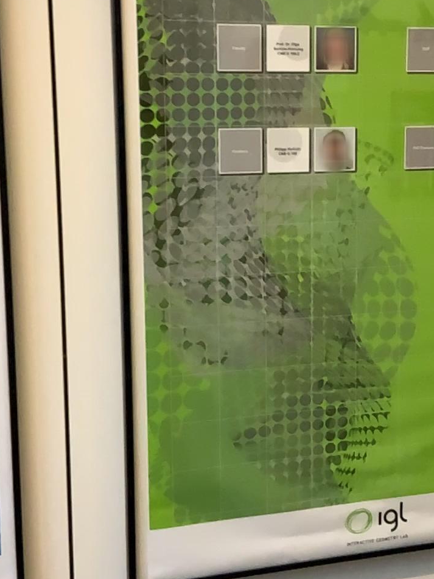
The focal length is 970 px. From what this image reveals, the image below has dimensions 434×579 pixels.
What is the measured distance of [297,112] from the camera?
1.63 meters

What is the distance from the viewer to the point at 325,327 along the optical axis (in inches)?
67.4

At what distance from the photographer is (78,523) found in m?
1.70

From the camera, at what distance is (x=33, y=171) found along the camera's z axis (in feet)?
5.15

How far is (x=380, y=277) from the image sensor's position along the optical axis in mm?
1714

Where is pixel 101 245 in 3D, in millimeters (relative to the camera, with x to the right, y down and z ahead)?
(-189, -74, 1616)

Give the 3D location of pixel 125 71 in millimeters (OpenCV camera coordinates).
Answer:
(-147, -348, 1552)

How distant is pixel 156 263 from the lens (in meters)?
1.63

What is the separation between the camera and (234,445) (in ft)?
5.63

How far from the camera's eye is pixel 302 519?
1.77 metres

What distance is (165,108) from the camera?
5.18 feet

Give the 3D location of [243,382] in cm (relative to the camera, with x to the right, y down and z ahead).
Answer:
(5, 16, 170)
